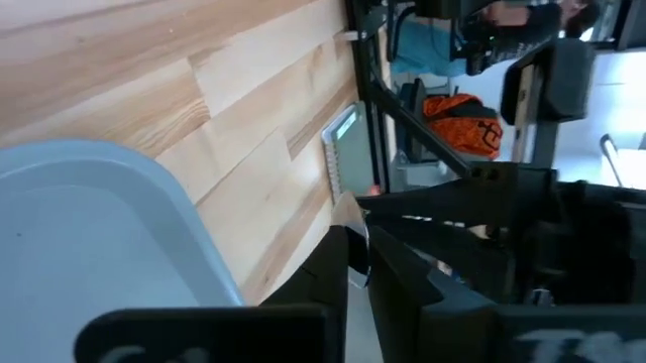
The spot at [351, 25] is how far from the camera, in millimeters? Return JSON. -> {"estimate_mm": 453}
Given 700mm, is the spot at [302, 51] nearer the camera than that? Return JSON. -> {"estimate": true}
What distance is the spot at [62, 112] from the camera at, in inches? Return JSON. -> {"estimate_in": 6.1}
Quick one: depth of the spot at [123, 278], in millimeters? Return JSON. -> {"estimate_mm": 185}
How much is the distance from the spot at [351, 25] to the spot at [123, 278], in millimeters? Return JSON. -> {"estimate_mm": 413}
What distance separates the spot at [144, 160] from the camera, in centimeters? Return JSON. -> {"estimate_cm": 16.7}
